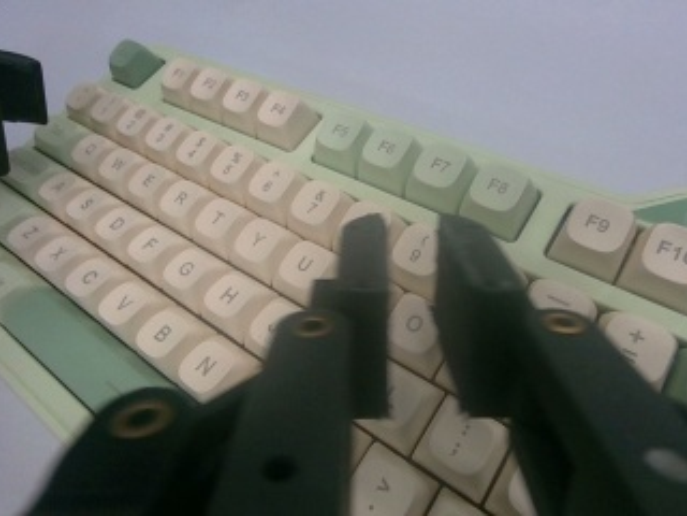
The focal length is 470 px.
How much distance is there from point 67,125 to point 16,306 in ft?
0.275

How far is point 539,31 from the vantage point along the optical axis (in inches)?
8.89

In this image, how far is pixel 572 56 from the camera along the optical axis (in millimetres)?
210

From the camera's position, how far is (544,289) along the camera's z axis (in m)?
0.112

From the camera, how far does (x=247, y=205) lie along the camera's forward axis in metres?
0.159

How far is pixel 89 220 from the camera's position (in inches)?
6.64

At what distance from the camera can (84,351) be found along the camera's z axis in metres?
0.141

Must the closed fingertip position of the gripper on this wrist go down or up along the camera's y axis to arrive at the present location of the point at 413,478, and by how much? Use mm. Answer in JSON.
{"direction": "down", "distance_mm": 42}

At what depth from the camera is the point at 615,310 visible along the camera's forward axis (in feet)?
0.362

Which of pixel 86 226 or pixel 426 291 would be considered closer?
pixel 426 291

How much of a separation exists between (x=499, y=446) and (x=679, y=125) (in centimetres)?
15.7

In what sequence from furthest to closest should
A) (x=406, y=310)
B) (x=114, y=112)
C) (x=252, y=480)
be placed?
1. (x=114, y=112)
2. (x=406, y=310)
3. (x=252, y=480)

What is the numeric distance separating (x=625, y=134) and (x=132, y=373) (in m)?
0.195

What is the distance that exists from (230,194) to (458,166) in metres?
0.077

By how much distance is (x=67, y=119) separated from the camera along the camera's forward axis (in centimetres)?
20.4

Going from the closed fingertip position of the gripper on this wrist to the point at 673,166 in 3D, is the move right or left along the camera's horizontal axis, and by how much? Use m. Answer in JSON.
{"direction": "right", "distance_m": 0.107}

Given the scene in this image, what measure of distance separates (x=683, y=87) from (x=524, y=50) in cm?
7.1

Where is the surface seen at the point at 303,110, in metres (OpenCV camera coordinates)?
(-0.014, -0.053, 0.168)

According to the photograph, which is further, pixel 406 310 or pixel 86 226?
pixel 86 226

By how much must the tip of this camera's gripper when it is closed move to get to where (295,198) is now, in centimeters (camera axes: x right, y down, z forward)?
(-3.2, -2.5, 3.6)

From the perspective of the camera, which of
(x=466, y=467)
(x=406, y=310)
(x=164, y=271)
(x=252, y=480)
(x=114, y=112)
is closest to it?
(x=252, y=480)

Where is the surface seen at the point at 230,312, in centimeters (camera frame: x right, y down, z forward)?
(-3.1, 1.5, 13.4)

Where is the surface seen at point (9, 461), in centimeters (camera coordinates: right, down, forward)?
(-10.6, 6.5, 15.6)

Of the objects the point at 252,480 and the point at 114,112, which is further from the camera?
the point at 114,112

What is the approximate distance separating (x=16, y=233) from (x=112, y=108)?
62 millimetres

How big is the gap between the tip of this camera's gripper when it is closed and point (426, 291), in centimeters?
1.4

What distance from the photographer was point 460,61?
225mm
